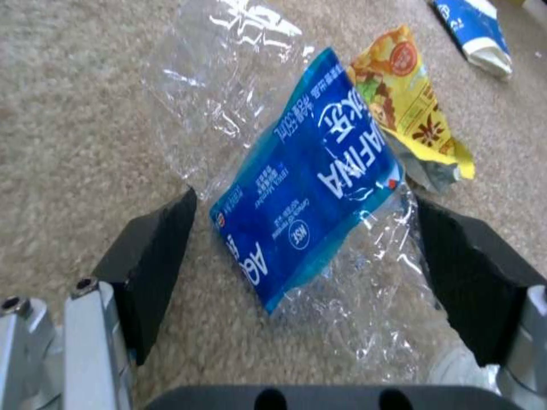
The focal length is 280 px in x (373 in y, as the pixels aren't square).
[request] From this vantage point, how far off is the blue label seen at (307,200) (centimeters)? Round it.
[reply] About 11 cm.
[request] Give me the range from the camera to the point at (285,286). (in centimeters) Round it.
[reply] Close to 11 cm.
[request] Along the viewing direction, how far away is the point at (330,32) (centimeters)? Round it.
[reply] The depth is 25 cm.
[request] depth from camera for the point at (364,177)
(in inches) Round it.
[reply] Maybe 4 in.
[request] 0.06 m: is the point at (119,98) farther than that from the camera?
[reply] yep
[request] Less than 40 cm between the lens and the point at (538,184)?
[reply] yep
